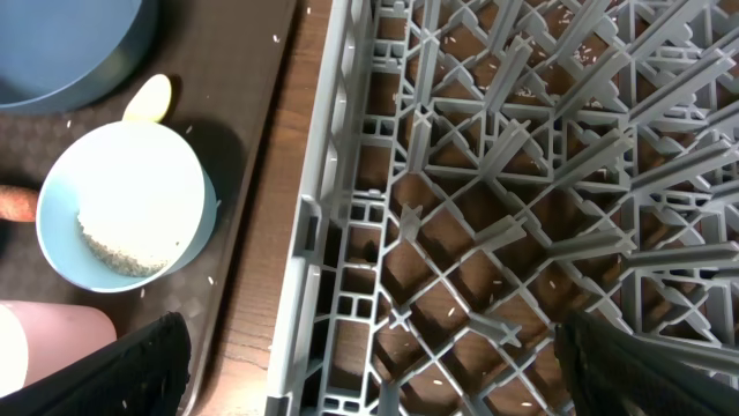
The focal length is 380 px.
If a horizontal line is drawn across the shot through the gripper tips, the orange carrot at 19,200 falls above it.
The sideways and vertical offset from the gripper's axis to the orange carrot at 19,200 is 26.5 centimetres left and 4.2 centimetres down.
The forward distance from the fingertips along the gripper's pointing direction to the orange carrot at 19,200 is 18.5 centimetres.
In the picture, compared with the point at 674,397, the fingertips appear higher.
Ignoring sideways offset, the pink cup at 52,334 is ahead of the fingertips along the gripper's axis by 9.6 centimetres.
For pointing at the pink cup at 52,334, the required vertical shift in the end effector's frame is down.
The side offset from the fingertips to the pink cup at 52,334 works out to 18.7 centimetres left.
